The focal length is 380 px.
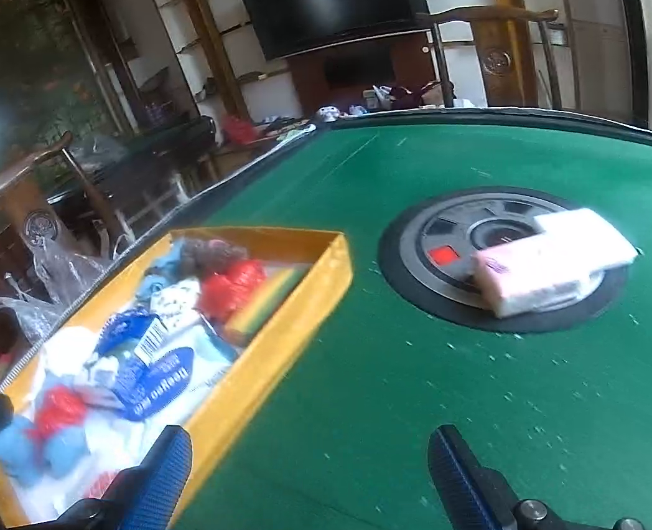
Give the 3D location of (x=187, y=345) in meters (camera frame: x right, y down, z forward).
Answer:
(-0.097, 0.055, 0.251)

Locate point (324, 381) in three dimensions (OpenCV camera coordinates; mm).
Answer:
(-1, 73, 232)

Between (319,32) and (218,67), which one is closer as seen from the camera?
(319,32)

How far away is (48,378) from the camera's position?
0.216 m

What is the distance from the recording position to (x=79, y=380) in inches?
8.65

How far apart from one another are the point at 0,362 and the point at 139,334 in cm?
263.2

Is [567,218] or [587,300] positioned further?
[567,218]

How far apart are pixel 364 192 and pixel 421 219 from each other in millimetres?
108

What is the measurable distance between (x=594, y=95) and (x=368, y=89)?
4.826ft

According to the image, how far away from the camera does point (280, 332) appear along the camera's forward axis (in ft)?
0.766

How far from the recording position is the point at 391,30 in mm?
2041

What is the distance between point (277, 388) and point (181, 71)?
10.980 feet

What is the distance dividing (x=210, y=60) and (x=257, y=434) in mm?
3217

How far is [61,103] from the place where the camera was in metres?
2.425

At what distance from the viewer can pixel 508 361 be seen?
8.22 inches

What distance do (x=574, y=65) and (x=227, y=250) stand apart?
7.483ft

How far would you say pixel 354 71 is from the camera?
2398mm

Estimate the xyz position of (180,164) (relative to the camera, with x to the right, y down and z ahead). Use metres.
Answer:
(-0.759, -0.557, 1.895)

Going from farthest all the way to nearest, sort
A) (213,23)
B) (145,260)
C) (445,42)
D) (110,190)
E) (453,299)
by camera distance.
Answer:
(213,23) → (445,42) → (110,190) → (145,260) → (453,299)

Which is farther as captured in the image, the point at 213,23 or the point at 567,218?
the point at 213,23

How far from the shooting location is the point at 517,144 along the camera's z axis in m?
0.503

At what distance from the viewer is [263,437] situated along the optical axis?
0.206 m

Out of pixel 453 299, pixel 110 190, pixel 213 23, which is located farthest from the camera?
pixel 213 23
